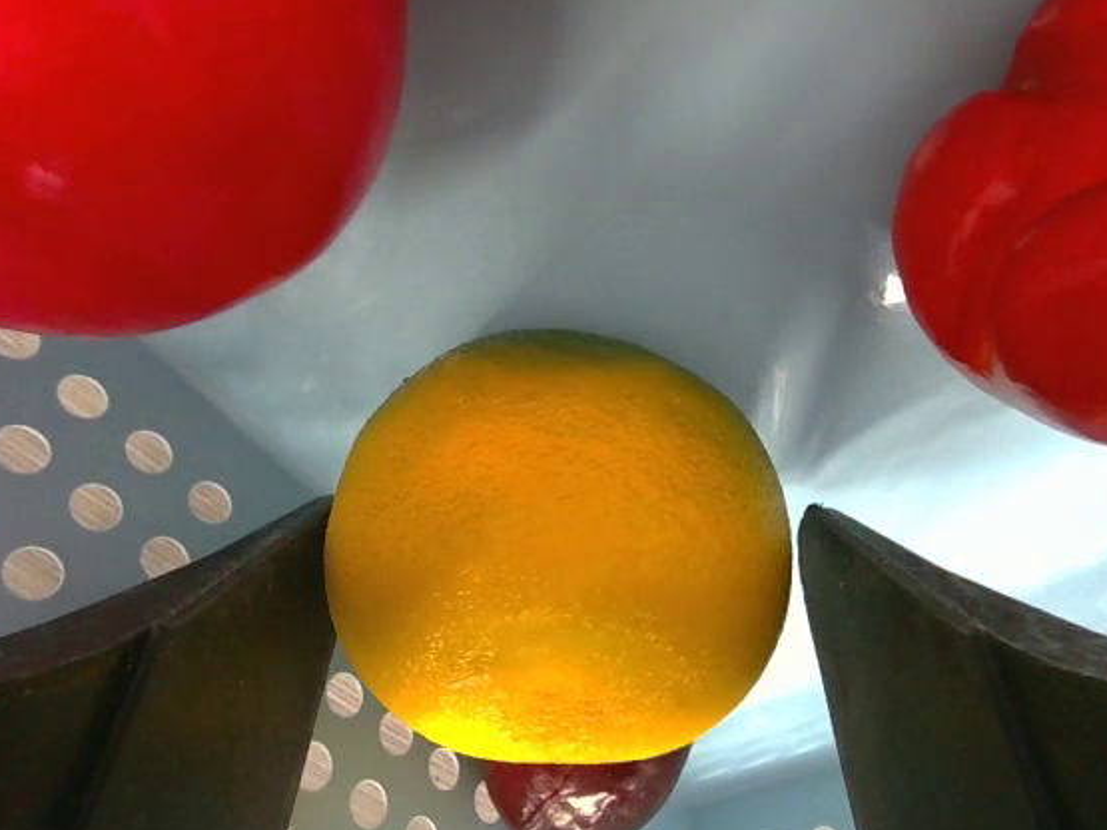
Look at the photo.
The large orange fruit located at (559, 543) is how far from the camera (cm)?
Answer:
11.5 centimetres
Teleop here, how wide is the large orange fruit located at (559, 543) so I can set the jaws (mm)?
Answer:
76 millimetres
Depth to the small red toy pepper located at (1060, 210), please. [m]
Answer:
0.083 metres
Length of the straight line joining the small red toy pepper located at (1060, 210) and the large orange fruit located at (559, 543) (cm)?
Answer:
7.5 centimetres
